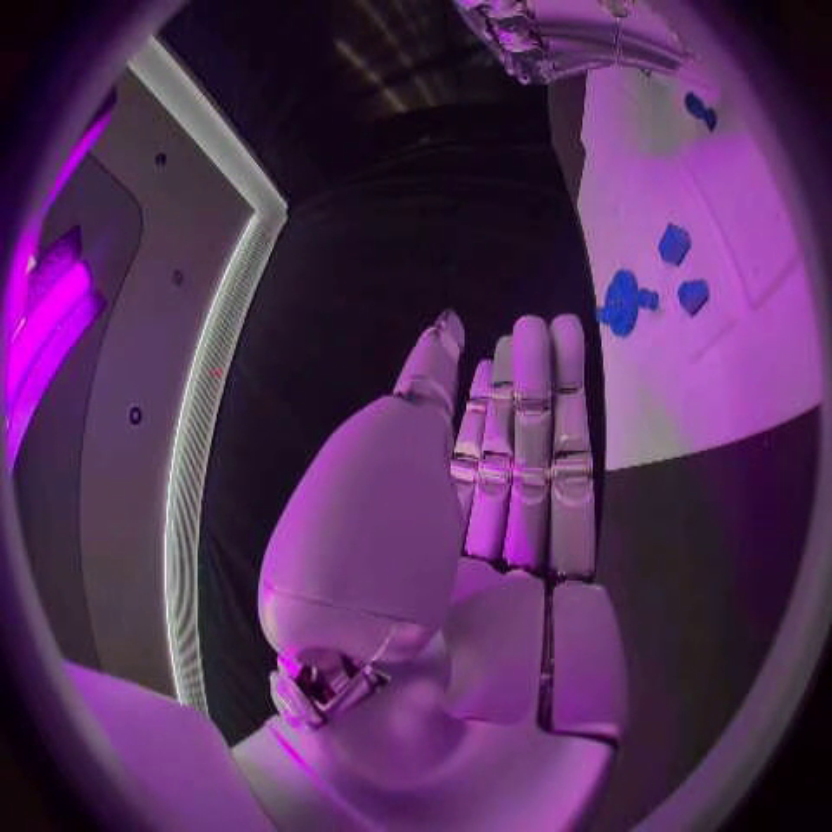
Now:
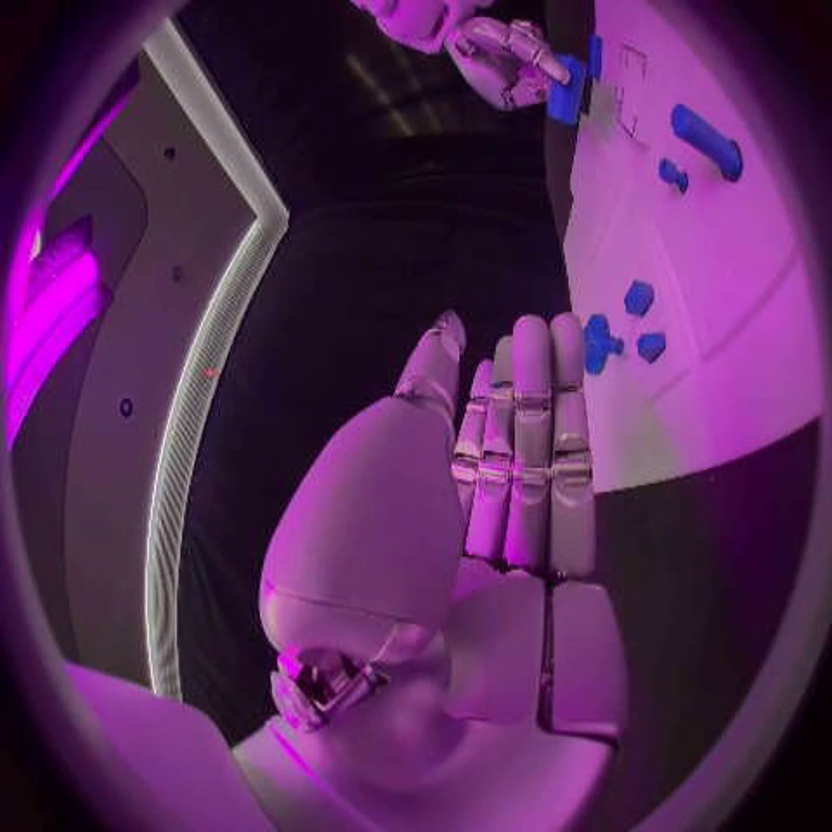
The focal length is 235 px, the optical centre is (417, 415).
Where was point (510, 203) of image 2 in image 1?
[514, 172]
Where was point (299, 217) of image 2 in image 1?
[297, 207]
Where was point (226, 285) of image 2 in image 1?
[227, 283]
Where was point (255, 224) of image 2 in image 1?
[253, 219]
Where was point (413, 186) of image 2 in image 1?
[412, 163]
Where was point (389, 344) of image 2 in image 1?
[396, 324]
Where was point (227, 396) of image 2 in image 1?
[236, 393]
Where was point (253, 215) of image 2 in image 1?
[251, 210]
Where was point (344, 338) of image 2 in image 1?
[349, 323]
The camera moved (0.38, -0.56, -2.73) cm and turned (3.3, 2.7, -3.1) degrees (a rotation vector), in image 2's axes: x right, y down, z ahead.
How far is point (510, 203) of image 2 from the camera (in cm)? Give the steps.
Same point in image 1: (514, 172)
Lens distortion: too large to triangulate
Estimated depth: about 81.3 cm
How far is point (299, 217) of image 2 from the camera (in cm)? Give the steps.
Same point in image 1: (297, 207)
Lens distortion: too large to triangulate
Estimated depth: about 150.7 cm
